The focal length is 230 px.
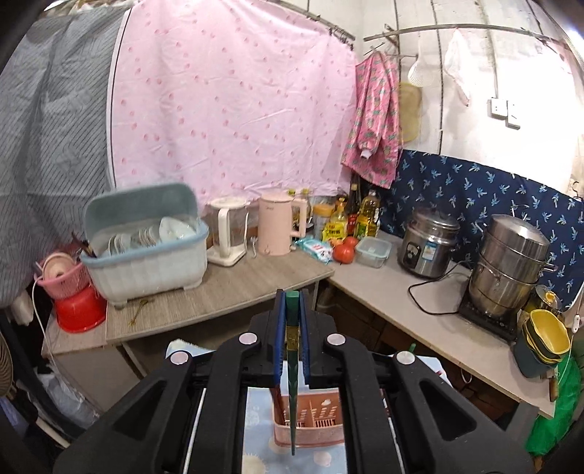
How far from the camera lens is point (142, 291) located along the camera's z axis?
546 millimetres

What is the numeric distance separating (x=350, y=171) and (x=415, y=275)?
681mm

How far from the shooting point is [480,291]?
0.568 metres

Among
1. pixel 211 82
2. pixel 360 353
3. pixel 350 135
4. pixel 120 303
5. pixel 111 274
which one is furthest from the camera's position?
pixel 350 135

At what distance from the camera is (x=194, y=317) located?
21.75 inches

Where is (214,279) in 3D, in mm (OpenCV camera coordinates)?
(-267, 147, 728)

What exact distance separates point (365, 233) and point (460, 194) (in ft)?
1.790

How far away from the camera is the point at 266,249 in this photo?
925mm

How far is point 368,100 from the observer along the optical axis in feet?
3.176

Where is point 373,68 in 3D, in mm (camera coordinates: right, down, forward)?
(452, -942, 934)

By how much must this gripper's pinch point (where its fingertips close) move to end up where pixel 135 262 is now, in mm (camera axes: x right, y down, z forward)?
(-422, 34, 366)

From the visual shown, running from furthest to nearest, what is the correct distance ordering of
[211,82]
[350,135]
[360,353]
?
1. [350,135]
2. [211,82]
3. [360,353]

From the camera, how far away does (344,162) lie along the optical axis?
3.530 ft

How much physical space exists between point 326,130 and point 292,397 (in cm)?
121.0

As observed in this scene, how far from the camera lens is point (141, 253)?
49.8 cm

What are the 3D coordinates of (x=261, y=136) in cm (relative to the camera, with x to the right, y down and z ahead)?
(-12.9, -42.6, 88.2)

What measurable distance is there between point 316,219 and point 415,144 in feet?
2.451

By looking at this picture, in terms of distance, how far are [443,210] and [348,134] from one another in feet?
2.085

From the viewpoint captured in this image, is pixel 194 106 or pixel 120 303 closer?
pixel 120 303

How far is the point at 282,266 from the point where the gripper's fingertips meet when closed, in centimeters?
73.0

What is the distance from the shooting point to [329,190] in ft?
4.084

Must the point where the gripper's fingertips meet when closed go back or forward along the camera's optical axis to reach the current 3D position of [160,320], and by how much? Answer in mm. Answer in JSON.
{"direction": "forward", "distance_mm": 383}

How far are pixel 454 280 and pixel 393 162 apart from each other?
691mm

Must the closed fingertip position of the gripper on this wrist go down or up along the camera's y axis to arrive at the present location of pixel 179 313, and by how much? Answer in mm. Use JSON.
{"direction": "down", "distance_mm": 183}

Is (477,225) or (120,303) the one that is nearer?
(120,303)

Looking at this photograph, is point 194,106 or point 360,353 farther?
point 194,106

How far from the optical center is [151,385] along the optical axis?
0.045 m
